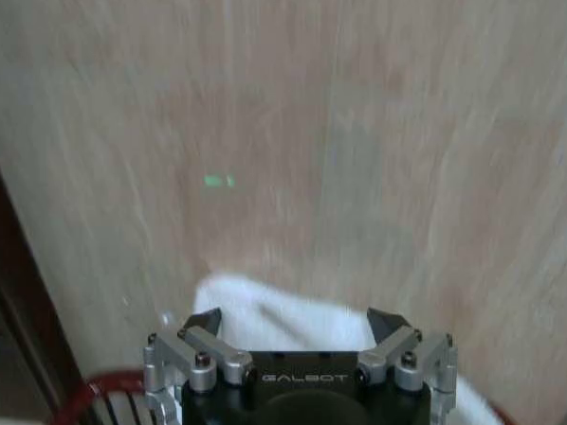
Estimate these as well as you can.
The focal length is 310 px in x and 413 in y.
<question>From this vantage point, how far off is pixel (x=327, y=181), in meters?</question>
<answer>The depth is 0.252 m.</answer>
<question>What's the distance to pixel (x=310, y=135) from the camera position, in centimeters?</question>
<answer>It's about 23.8 cm away.</answer>
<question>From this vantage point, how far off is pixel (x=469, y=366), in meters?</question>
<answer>Estimated at 0.311 m.</answer>
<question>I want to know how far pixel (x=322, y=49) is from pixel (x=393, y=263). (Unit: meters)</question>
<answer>Around 0.151 m, point to point.</answer>
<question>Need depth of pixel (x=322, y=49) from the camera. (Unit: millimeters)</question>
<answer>About 212 mm from the camera.</answer>
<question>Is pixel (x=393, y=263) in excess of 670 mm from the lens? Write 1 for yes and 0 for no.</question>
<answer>0</answer>
